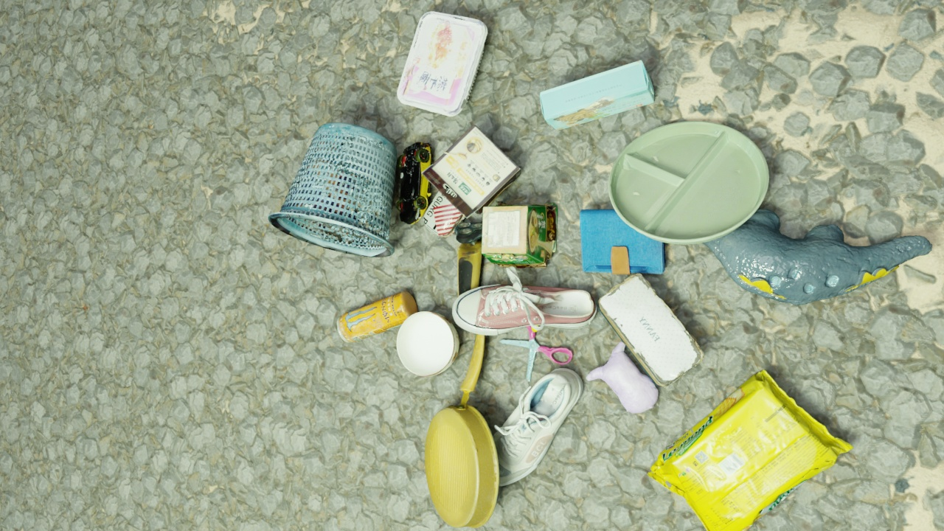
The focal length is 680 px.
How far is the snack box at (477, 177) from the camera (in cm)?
114.9
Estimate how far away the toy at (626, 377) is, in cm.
107.3
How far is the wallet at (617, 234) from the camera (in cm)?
107.9
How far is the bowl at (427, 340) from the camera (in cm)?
119.8
